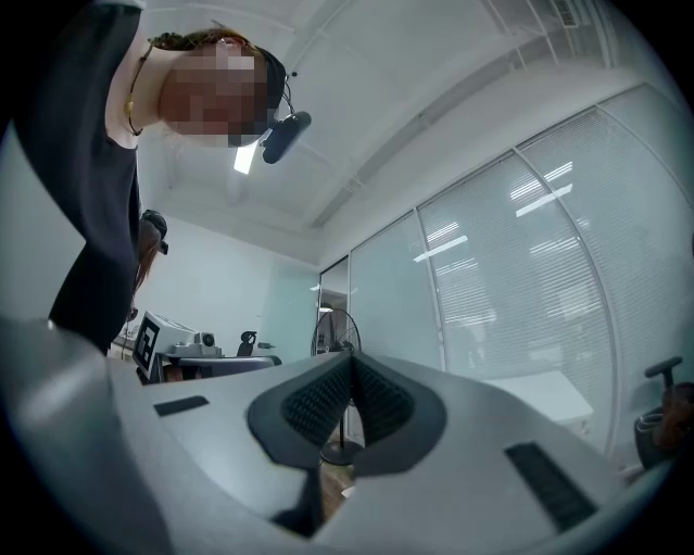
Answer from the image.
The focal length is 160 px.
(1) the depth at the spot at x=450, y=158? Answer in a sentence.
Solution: The range from the camera to the spot at x=450, y=158 is 123.9 cm.
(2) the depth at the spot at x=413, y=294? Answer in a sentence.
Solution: The range from the camera to the spot at x=413, y=294 is 134.3 cm.
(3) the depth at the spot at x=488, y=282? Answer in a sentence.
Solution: The range from the camera to the spot at x=488, y=282 is 87.5 cm.
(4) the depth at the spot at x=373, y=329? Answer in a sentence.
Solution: The range from the camera to the spot at x=373, y=329 is 161.8 cm.
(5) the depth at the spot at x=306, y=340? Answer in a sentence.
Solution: The range from the camera to the spot at x=306, y=340 is 245.4 cm.
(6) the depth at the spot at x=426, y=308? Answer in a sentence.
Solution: The range from the camera to the spot at x=426, y=308 is 121.1 cm.
